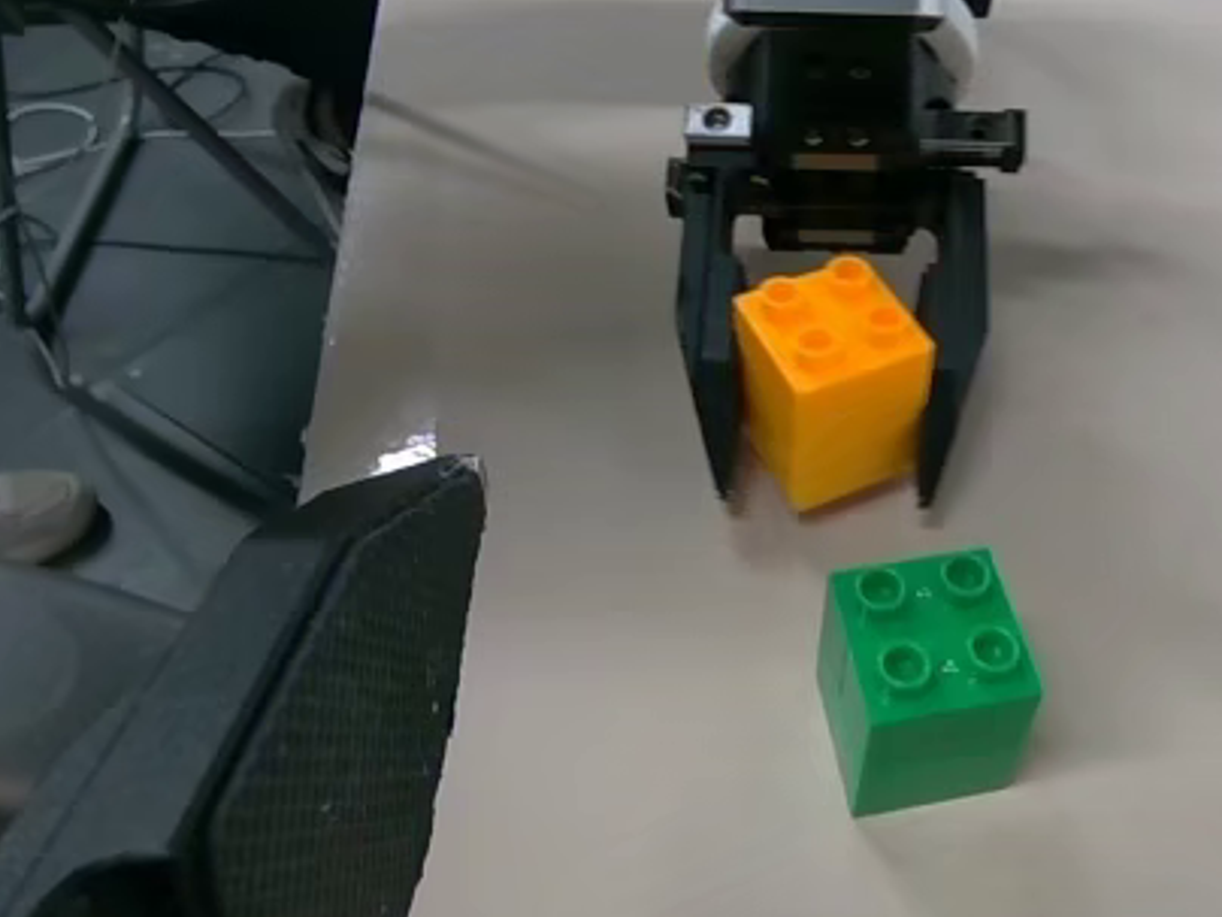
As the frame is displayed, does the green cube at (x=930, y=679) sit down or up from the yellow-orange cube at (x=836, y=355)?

Down

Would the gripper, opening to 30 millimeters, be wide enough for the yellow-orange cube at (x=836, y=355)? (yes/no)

No

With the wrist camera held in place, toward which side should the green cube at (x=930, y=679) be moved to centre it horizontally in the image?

Left

